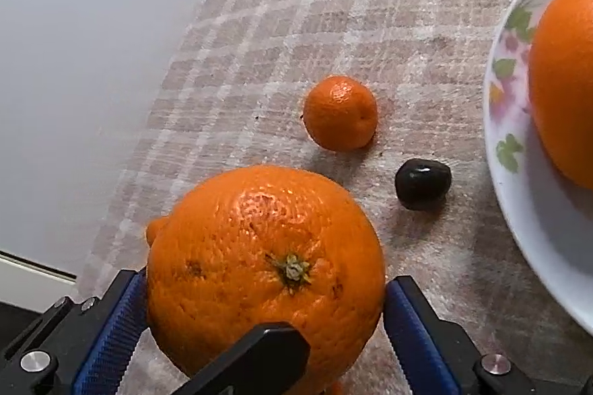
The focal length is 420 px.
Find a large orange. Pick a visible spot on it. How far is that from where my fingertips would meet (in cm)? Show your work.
Where the fingertips would meet: pixel (263, 287), depth ≈ 12.9 cm
Large orange: pixel (260, 244), depth ≈ 10.2 cm
Ahead = object depth − fingertip depth = 10.2 − 12.9 = -2.7 cm
Right of the fingertips ≈ -0.1 cm
Down from the fingertips ≈ -1.9 cm
Distance = √(ahead² + right² + down²) = √((-2.7)² + (-0.1)² + (-1.9)²) = 3.3 cm
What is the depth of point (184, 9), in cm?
41.0
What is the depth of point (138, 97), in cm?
39.0
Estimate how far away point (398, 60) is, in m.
0.21
